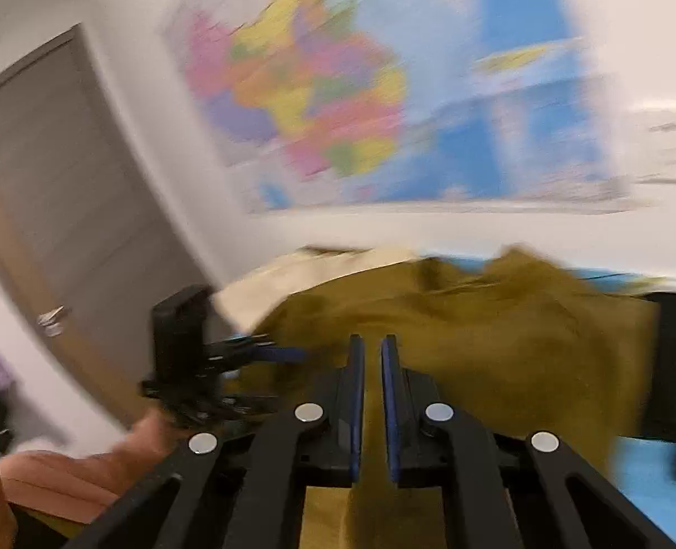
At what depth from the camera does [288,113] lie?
61.2 centimetres

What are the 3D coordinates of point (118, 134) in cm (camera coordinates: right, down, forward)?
(-105.4, -64.7, 128.1)

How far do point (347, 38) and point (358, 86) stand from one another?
0.260 feet

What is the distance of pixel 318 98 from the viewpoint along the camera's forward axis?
53.5 cm

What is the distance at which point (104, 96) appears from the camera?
3.959 feet

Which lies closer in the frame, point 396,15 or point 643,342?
point 643,342

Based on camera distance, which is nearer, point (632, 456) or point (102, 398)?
point (632, 456)

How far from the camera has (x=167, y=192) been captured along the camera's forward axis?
144.9 centimetres

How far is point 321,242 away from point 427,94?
462 mm

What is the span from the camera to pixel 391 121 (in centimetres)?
46.9

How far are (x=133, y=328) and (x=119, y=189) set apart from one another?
2.220 feet

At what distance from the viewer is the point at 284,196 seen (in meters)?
0.805

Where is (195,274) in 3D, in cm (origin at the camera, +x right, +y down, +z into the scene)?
(-71.4, 0.4, 161.5)

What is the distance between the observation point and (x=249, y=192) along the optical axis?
914mm

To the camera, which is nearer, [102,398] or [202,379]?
[202,379]

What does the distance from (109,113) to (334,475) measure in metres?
1.801

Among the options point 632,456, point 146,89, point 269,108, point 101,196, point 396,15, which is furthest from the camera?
point 101,196

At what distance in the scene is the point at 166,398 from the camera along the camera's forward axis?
0.280m

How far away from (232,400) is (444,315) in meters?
0.289

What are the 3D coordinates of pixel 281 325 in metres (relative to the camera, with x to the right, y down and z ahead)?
(-0.092, 0.082, 0.545)

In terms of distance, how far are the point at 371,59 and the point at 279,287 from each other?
1.560ft

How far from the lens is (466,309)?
0.428 meters

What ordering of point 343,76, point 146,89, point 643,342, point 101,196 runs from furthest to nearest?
point 101,196
point 146,89
point 343,76
point 643,342
